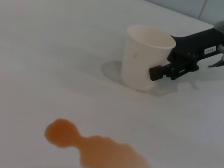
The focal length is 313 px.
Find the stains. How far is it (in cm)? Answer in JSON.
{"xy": [96, 148], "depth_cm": 35.5}
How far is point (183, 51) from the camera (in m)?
0.462
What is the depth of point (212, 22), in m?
0.839
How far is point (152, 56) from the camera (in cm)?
43.4
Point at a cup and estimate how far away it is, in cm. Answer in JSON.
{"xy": [143, 59], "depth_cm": 43.9}
